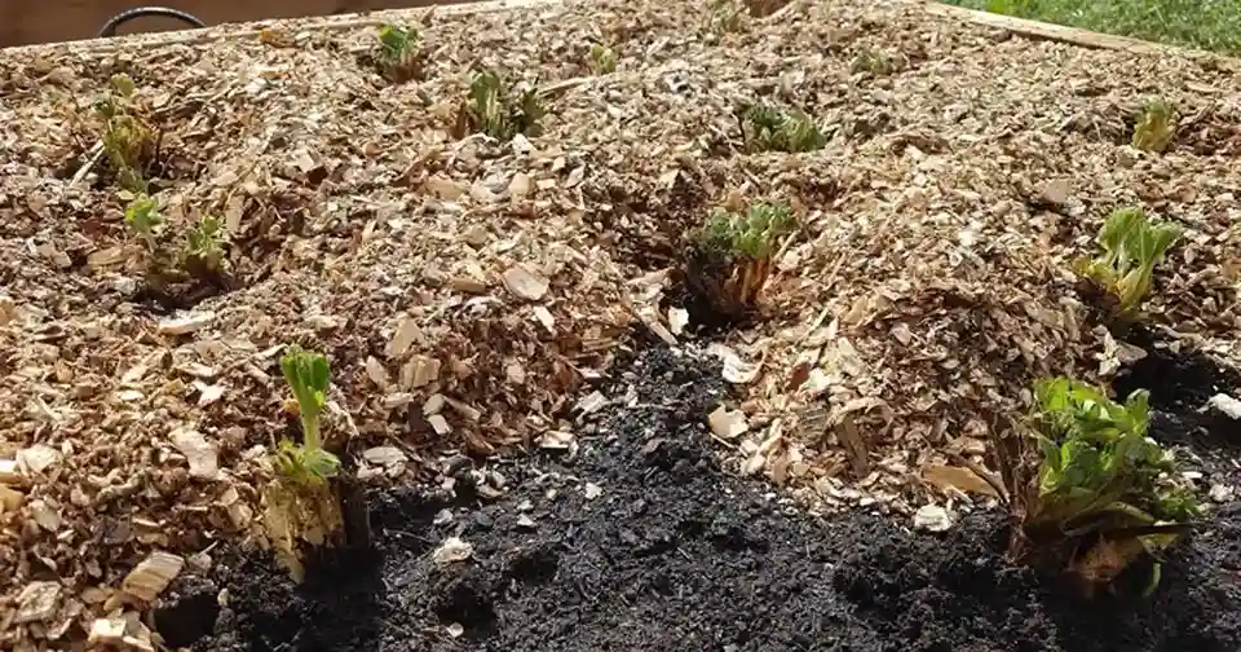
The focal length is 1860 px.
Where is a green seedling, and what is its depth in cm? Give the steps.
Location: (304, 468)
Edge pixels: (299, 580), (309, 352)
Size in pixels = √((309 - 299)² + (580 - 352)²) = 228 px
Physical size ≈ 12.0 cm
Depth = focal length · physical size / size in pixels = 1860 · 12.0 / 228 = 97.9 cm
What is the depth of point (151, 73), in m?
1.420
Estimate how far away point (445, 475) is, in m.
1.063
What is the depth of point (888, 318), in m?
1.132
